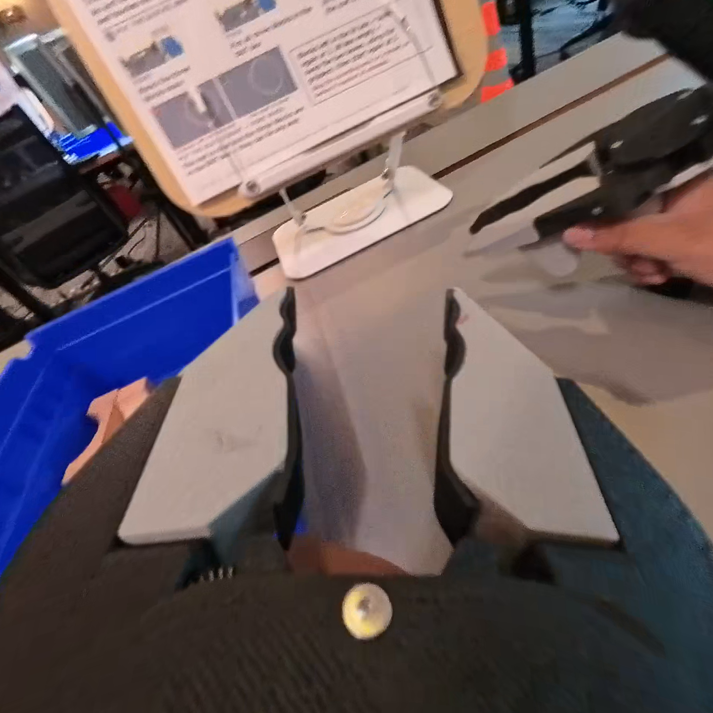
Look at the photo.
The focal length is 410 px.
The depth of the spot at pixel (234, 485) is 3 in.
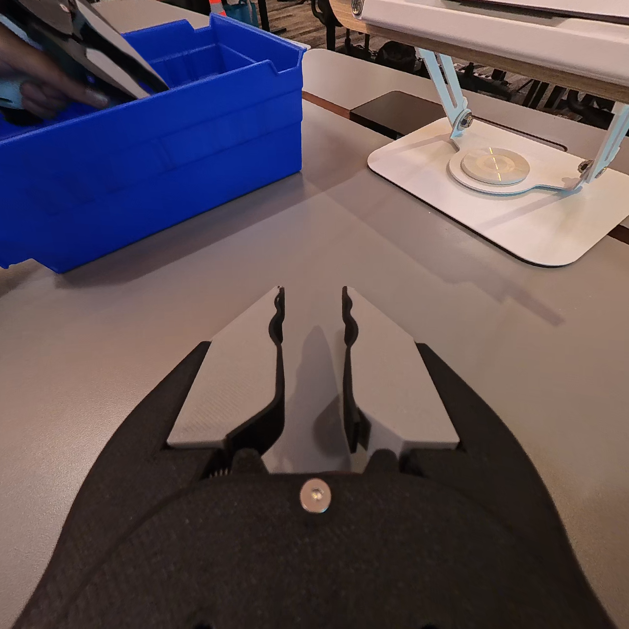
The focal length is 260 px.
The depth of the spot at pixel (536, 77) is 6 in.
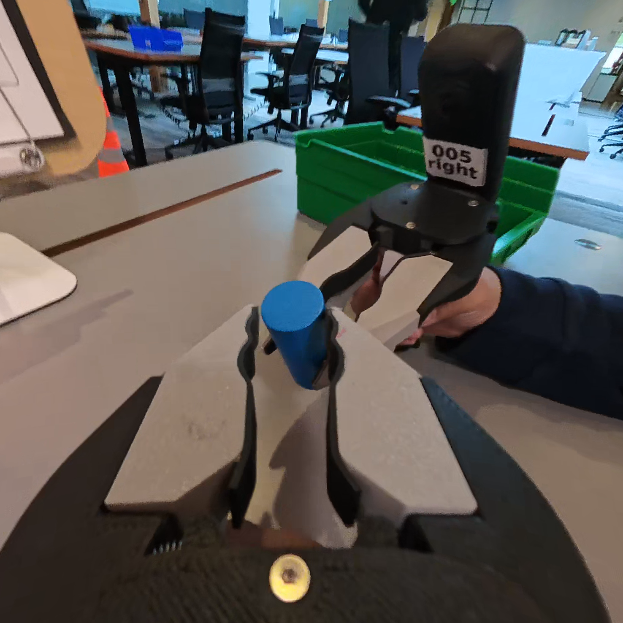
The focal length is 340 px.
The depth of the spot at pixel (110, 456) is 3 in.
